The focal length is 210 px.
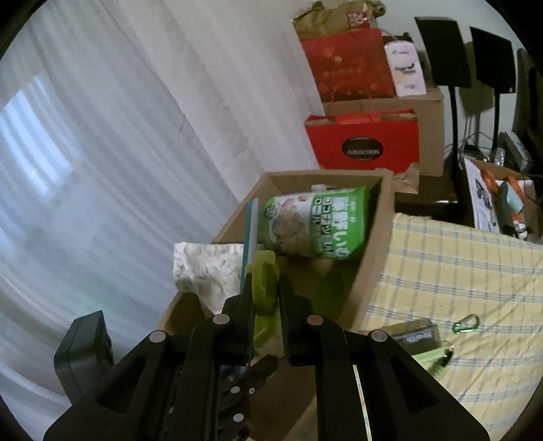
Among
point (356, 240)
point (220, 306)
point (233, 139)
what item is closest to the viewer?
point (356, 240)

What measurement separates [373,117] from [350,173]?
0.279 m

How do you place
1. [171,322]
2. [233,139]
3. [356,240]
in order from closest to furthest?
[356,240], [171,322], [233,139]

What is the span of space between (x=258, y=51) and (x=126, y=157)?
1.044ft

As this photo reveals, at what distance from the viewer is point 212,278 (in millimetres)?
259

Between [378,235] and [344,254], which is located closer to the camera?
[378,235]

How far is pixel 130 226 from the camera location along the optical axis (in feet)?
1.155

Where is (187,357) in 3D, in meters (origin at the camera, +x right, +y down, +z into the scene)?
(-0.026, 0.043, 0.055)

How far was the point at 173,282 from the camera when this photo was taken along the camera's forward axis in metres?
0.464

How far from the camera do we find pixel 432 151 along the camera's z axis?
0.439 meters

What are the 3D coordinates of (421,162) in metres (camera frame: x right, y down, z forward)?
(0.476, -0.193, 0.488)

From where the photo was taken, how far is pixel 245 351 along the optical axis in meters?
0.067

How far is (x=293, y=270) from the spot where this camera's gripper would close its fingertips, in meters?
0.204

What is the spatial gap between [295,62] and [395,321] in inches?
24.15

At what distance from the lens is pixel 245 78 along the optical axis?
1.081ft

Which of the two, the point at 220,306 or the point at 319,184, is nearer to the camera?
the point at 220,306

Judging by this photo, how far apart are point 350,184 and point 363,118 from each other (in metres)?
0.274

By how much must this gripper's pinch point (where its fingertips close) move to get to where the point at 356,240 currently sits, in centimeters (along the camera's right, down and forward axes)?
(9.9, -2.0, 8.7)

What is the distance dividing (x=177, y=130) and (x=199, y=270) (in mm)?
220

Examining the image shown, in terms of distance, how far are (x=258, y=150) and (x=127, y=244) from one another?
0.329 m

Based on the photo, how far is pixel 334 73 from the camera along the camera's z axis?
1.431 ft

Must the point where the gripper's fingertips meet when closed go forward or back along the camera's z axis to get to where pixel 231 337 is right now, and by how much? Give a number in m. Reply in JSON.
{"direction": "back", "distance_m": 0.057}

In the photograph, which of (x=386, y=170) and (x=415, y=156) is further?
(x=415, y=156)

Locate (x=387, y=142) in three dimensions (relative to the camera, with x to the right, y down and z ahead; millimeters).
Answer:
(307, -208, 434)

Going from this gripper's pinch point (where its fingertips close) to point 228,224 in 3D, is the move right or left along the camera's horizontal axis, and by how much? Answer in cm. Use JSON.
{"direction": "left", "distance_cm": 6.3}

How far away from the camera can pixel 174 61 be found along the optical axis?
0.211 m

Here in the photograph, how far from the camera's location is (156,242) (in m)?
0.402
